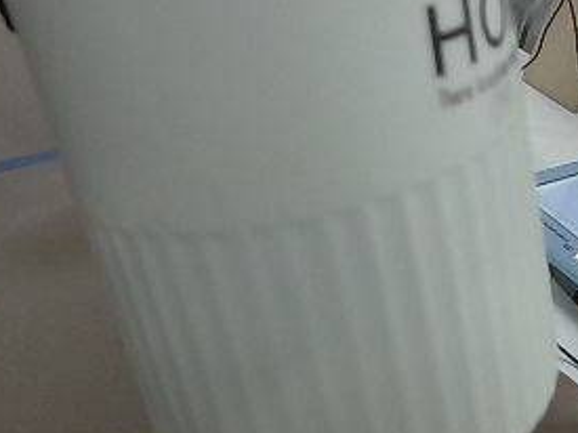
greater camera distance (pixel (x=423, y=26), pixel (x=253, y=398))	Pixel (x=253, y=398).
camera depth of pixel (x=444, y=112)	15.4cm.
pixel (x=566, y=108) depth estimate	120.8cm.
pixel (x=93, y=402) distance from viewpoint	50.6cm.
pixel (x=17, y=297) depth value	55.2cm.
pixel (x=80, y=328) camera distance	54.5cm.
